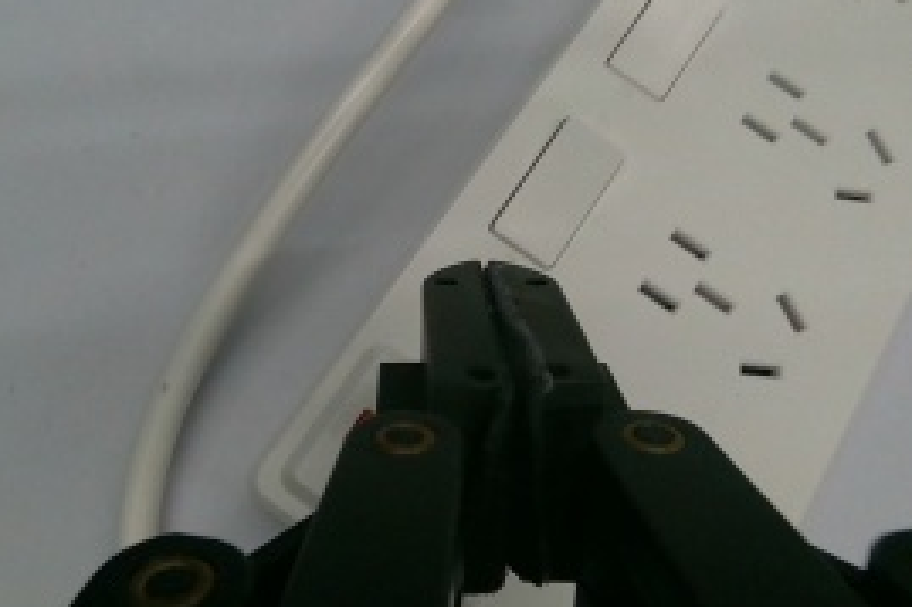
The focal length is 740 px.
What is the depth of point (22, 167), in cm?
15.2
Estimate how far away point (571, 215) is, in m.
0.139
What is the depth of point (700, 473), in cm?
6.9
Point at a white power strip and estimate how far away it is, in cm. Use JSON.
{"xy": [720, 174], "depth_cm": 14.6}
